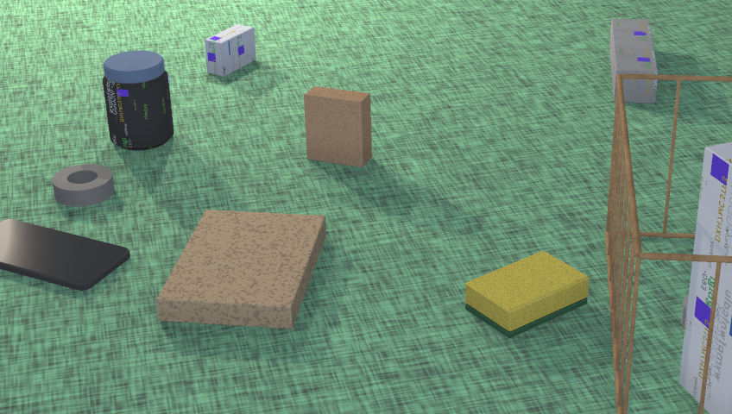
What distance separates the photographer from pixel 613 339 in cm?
108.0

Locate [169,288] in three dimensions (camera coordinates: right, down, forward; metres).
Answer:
(-0.175, 0.073, 1.136)

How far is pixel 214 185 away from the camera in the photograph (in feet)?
4.486

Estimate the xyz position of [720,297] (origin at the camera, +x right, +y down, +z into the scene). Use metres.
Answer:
(0.264, 0.067, 0.949)

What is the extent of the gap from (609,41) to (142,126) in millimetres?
645

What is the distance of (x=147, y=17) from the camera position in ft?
6.073

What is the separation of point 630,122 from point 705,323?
546 mm

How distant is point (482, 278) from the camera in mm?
1128

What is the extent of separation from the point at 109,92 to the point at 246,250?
0.333 metres

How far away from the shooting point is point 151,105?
4.670ft

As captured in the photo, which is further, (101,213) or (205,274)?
(101,213)

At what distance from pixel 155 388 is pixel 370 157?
45.9cm

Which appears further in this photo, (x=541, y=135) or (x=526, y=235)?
(x=541, y=135)

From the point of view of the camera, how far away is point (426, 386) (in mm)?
1035

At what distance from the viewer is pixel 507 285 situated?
3.664 ft

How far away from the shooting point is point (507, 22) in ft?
5.889

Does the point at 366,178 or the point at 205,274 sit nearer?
the point at 205,274
